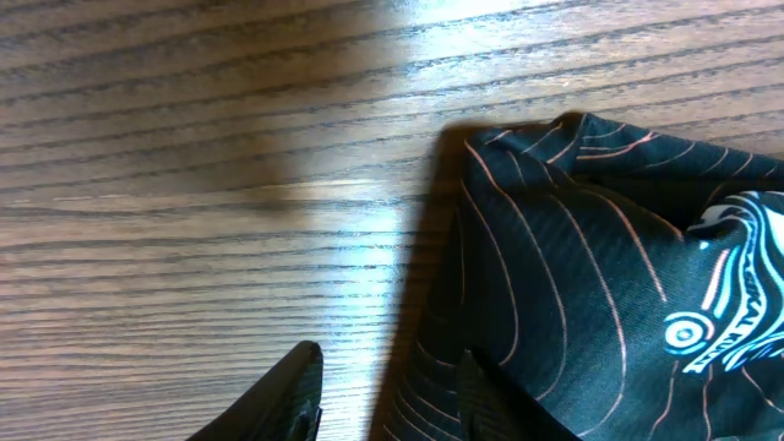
[request] what's the side-to-side gap from the fingers to the dark fabric at pixel [608, 287]
1) right by 4.7 centimeters
2) left by 4.7 centimeters
[reply] 1
